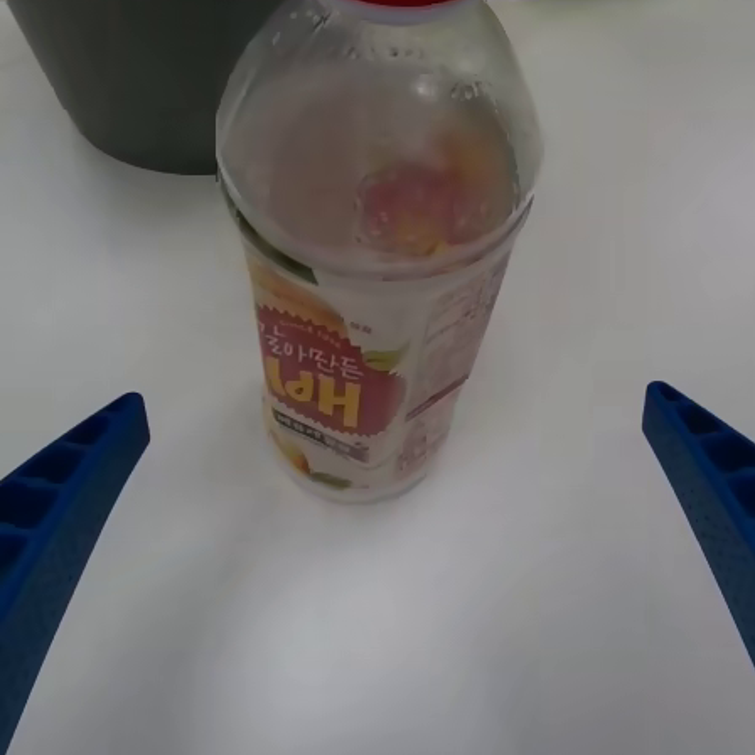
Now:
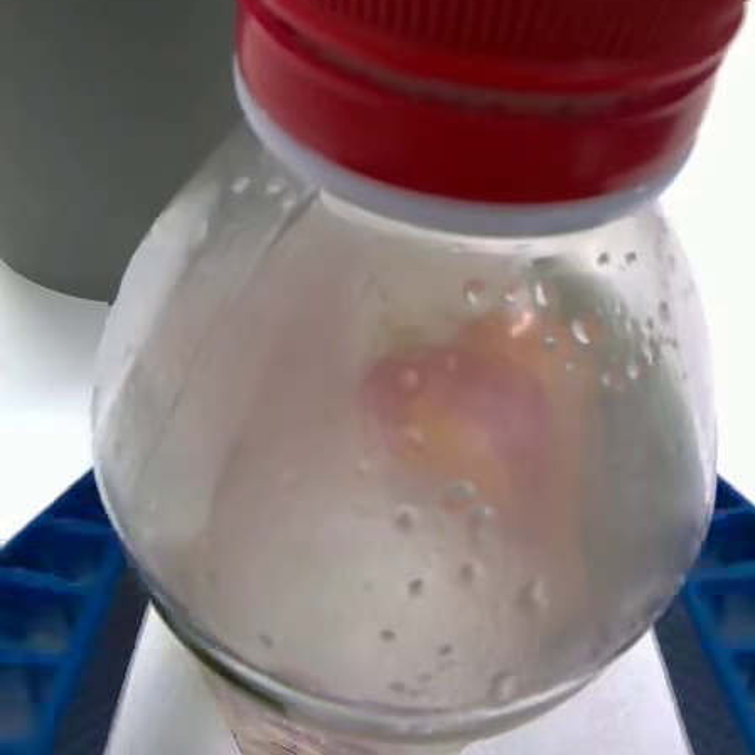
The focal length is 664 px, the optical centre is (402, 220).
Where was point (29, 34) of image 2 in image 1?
out of view
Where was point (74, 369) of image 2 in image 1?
[149, 220]
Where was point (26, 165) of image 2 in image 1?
[116, 55]
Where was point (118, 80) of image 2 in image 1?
out of view
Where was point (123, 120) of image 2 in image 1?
[192, 18]
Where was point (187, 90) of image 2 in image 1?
out of view
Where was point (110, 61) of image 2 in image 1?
out of view
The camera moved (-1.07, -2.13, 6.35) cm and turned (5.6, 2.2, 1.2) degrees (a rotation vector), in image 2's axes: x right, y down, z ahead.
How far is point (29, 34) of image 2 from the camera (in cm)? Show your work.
In image 1: out of view, so can't triangulate
Depth ≈ 16.2 cm
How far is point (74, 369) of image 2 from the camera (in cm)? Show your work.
In image 1: (149, 220)
Lens distortion: small
With the camera's turn undone = (149, 220) rotated by (-5.6, -2.2, -1.2) degrees = (119, 291)
Parallax in y = 291 - 369 = -78 px
Pixels from centre = 291 - 220 = 71 px
Depth = (focal length × move down - pixels from centre × move ahead) / parallax = (664 × (-2.13) - 71 × 6.35) / (-78) = (-1414.32 - 450.85) / (-78) = -1865.17 / (-78) = 23.9 cm
